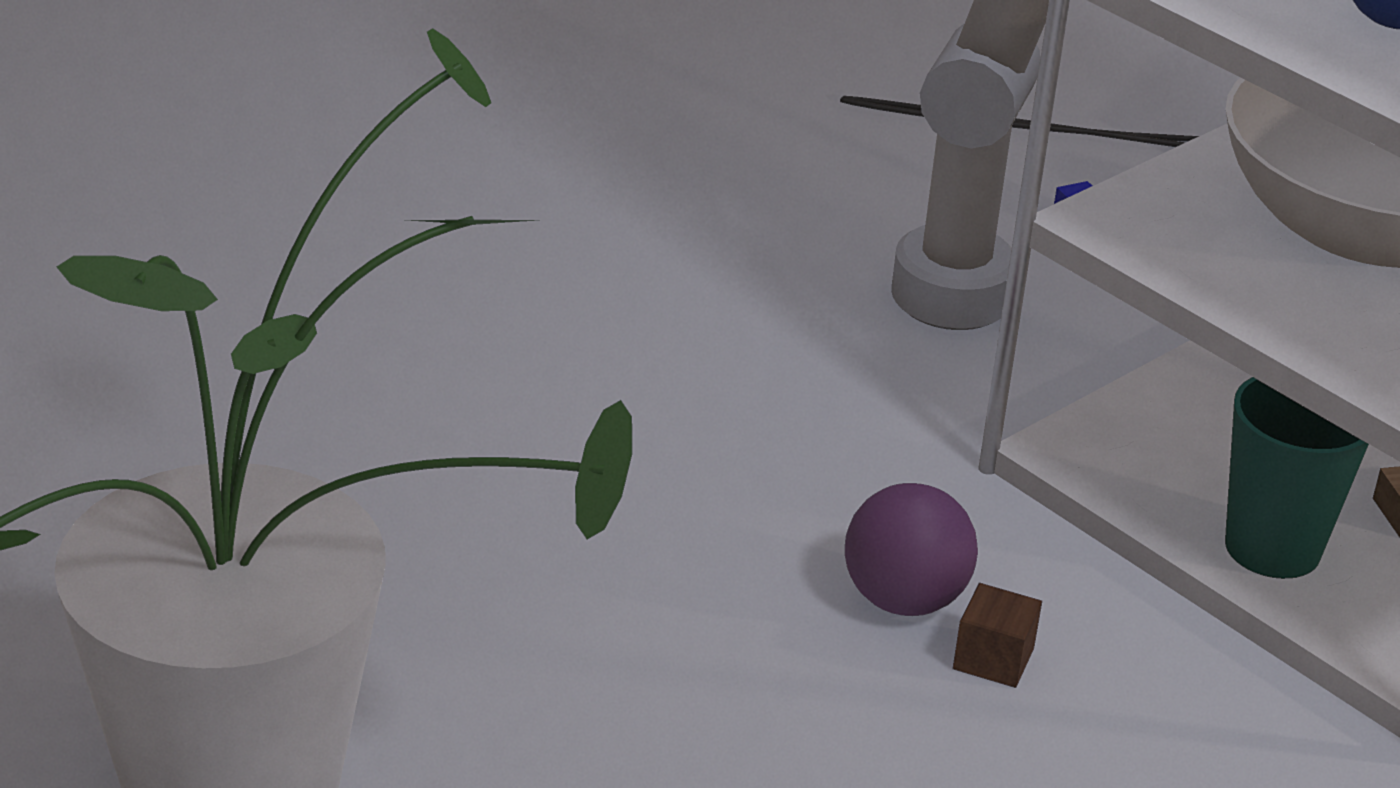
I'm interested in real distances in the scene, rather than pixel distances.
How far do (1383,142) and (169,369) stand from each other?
2.222ft

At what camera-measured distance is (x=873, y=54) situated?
1.866 metres

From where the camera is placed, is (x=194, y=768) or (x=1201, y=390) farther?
(x=1201, y=390)

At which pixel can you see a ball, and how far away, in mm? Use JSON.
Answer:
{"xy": [911, 549], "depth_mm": 1335}

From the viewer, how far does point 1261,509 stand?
137.2 cm

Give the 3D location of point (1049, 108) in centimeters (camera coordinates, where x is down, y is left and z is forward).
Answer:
(-14.1, -17.3, 135.0)

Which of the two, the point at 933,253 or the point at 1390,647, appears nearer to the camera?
the point at 1390,647

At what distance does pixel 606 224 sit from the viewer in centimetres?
166.5

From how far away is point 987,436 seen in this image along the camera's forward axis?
146.7cm

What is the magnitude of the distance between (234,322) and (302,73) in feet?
0.968

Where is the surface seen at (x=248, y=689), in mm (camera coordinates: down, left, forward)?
(123, 188, 1137)

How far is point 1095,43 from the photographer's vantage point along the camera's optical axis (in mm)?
1900

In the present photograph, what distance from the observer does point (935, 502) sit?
134.8cm

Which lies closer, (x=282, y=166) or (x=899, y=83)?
(x=282, y=166)

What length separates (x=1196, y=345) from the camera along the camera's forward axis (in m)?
1.569

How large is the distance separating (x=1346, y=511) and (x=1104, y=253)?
209mm

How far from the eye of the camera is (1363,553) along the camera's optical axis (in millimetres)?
1419

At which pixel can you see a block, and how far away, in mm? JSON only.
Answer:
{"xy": [997, 635], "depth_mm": 1323}

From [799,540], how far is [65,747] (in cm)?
39.0
